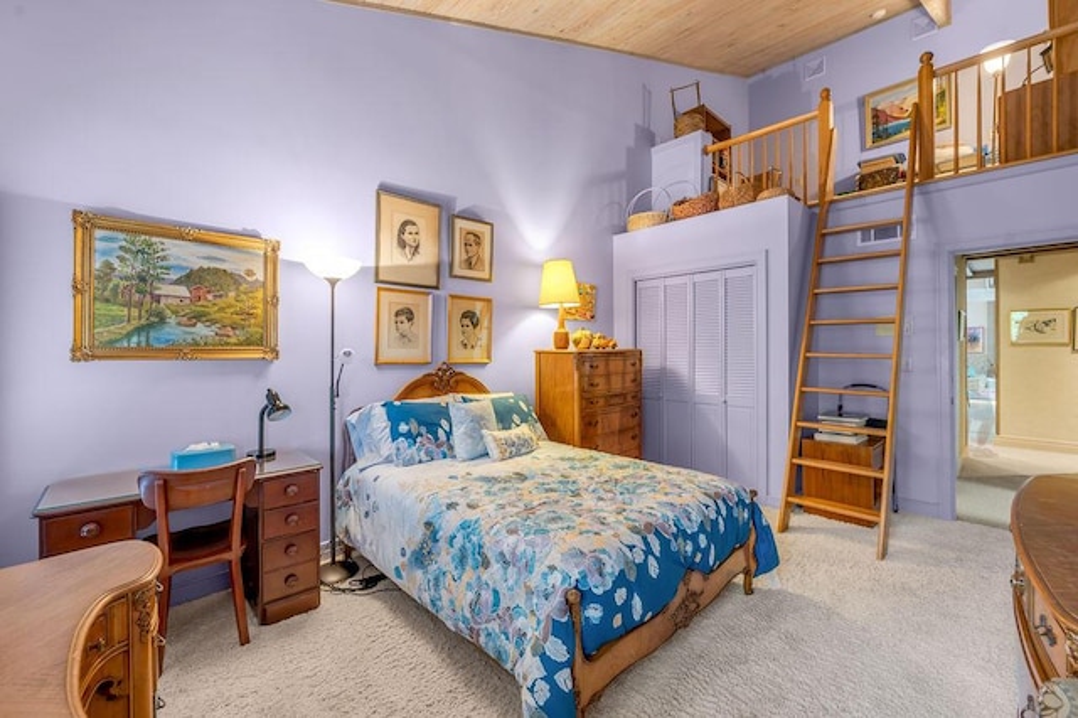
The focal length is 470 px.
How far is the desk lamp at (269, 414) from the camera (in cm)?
252.9
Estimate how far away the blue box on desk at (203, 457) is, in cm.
228.0
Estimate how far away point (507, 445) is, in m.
3.01
